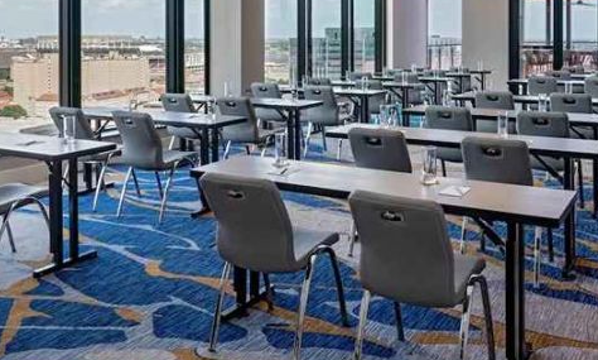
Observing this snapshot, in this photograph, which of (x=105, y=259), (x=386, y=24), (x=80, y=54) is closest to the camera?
(x=105, y=259)

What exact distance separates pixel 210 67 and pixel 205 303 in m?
6.78

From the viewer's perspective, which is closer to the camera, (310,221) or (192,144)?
(310,221)

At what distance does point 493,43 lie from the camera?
1584 cm

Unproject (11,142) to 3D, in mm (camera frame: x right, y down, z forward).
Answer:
(-1938, -262, 5093)

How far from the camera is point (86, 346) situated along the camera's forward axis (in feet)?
11.5

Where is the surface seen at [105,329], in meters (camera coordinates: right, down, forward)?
(-0.95, 0.73, 3.71)

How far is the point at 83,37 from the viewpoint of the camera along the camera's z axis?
8.41 metres

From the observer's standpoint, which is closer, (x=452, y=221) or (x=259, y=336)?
(x=259, y=336)

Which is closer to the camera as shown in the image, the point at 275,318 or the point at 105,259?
the point at 275,318

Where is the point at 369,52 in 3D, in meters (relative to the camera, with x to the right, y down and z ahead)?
(1.46, -2.66, 14.94)

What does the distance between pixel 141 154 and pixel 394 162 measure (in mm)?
2249

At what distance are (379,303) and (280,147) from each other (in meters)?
0.99

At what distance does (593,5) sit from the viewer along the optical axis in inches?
595

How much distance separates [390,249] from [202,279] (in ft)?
6.31

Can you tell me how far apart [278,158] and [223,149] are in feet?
17.3

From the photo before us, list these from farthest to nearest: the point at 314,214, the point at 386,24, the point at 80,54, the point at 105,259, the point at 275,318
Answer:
the point at 386,24
the point at 80,54
the point at 314,214
the point at 105,259
the point at 275,318

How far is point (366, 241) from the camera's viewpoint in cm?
283

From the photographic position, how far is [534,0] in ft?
51.6

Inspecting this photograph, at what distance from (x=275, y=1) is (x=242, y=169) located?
8.58m

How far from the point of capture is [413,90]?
446 inches

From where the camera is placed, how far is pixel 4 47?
7638 millimetres

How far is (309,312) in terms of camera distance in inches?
150
